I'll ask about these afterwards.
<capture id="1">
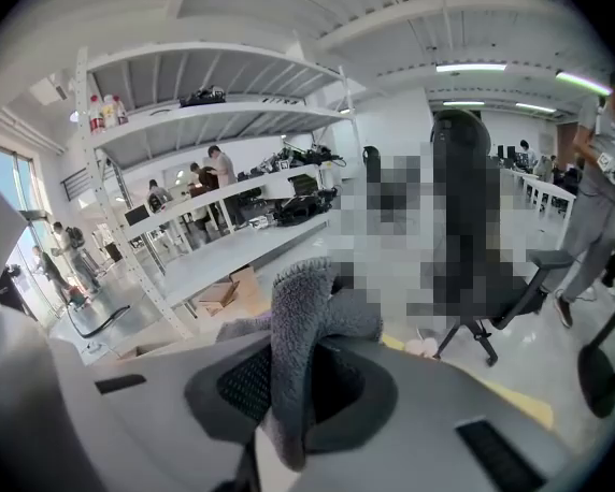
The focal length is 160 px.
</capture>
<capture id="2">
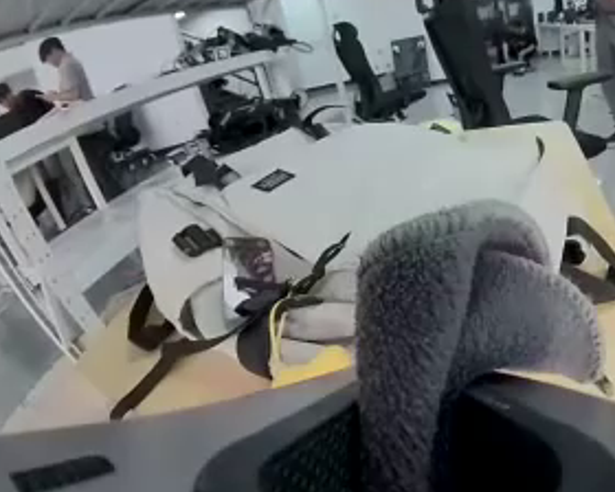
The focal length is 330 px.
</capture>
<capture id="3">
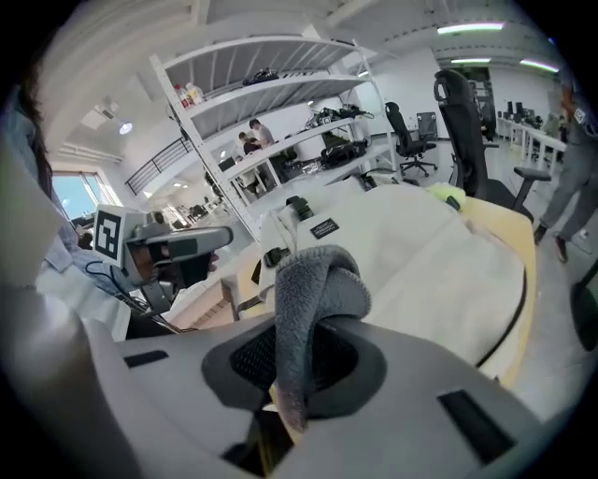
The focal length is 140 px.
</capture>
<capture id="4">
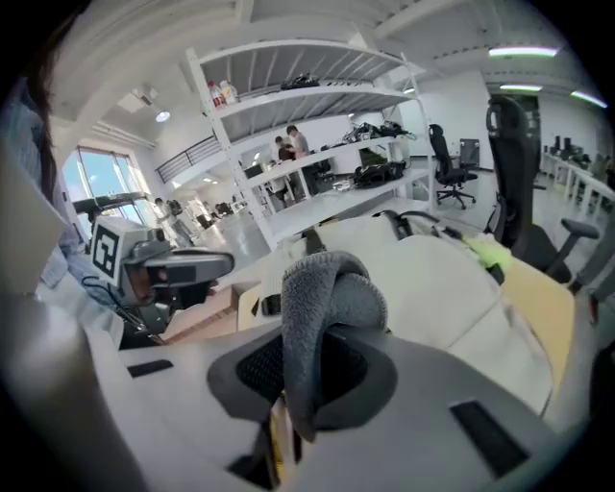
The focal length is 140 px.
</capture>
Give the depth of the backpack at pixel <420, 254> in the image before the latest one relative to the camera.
It's 14 centimetres away.
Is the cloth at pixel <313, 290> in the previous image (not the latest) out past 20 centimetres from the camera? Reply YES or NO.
NO
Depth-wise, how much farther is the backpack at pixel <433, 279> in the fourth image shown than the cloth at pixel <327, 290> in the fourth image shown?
8 centimetres behind.
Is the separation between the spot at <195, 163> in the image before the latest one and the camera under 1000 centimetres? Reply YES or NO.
YES
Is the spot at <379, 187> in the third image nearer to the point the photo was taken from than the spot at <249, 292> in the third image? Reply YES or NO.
YES
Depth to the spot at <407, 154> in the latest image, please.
Looks like 159 centimetres.
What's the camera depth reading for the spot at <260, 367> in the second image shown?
27 centimetres from the camera.
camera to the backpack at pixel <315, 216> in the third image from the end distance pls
I'd say 31 centimetres.
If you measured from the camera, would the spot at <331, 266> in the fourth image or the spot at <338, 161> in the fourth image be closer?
I'd say the spot at <331, 266> in the fourth image.
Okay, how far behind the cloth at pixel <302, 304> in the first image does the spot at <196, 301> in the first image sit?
by 115 centimetres
